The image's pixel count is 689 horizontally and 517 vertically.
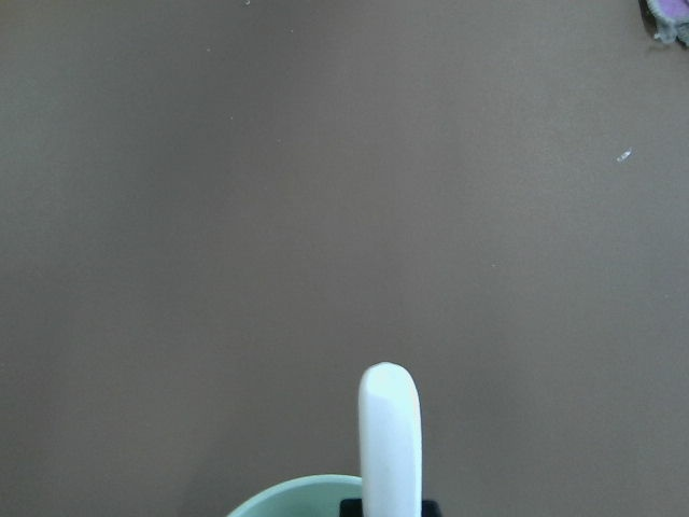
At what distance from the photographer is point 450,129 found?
0.982ft

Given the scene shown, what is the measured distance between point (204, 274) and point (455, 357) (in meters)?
0.153

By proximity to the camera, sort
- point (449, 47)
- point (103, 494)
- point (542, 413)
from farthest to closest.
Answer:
point (449, 47) → point (103, 494) → point (542, 413)

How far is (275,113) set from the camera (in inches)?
12.65

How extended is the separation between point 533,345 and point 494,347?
0.064 feet

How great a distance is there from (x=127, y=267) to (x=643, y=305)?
0.291 m

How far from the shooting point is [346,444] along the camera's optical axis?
0.257 metres

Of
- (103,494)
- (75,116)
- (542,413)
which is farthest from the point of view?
(75,116)

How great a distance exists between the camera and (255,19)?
0.346m

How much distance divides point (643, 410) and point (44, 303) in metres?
0.340

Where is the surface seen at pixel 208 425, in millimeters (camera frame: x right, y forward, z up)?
(-75, 270, -92)

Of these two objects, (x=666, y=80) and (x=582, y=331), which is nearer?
(x=582, y=331)

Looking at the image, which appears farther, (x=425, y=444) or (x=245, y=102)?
(x=245, y=102)

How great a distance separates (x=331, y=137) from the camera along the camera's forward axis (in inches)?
12.21

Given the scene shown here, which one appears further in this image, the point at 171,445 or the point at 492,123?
the point at 492,123

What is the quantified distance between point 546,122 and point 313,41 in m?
0.159

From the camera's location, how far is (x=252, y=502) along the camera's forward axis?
0.674 ft

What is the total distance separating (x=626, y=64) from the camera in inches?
11.60

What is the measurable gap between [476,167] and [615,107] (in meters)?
0.087

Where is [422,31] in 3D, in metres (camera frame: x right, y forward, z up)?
(0.050, 0.322, 0.146)

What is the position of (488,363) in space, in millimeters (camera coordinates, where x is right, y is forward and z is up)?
(74, 258, -55)

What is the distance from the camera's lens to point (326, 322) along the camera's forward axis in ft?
0.908

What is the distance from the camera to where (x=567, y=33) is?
30.6 centimetres
